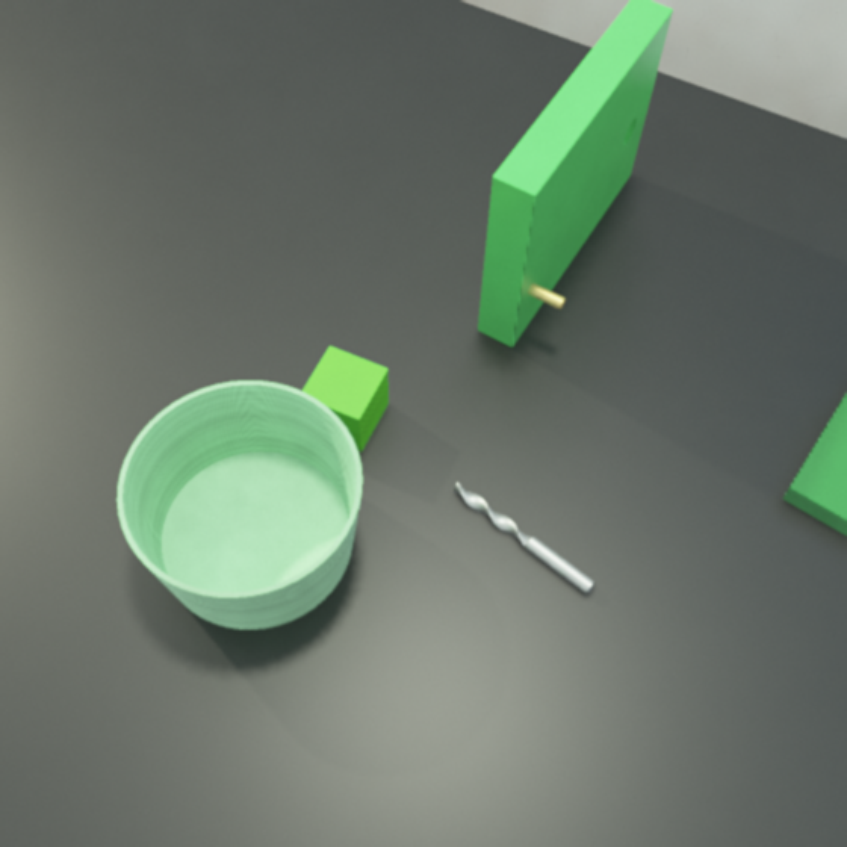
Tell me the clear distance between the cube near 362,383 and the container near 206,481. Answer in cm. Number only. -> 1.5
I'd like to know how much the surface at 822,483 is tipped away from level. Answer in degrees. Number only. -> 0
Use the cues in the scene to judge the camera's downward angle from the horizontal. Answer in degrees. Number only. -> 59
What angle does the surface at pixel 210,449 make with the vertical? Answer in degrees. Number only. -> 7
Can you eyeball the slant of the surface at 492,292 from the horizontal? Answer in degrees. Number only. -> 90
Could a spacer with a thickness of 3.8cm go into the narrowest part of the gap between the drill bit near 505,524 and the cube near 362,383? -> yes
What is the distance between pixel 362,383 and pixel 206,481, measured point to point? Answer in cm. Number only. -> 10.3
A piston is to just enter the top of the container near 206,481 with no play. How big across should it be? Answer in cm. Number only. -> 11.6
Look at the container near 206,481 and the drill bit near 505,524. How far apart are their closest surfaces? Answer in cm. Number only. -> 5.8
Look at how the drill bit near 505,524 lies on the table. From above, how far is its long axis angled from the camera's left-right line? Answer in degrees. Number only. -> 40
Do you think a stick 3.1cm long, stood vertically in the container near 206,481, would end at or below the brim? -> yes
